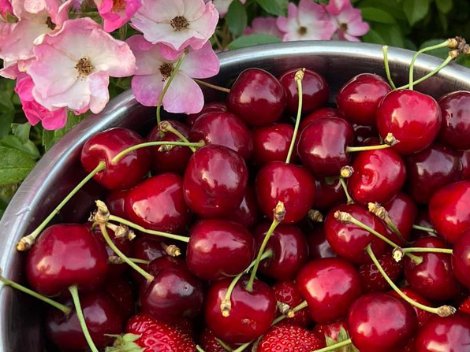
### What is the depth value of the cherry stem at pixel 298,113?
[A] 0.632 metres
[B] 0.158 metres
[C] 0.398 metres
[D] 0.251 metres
C

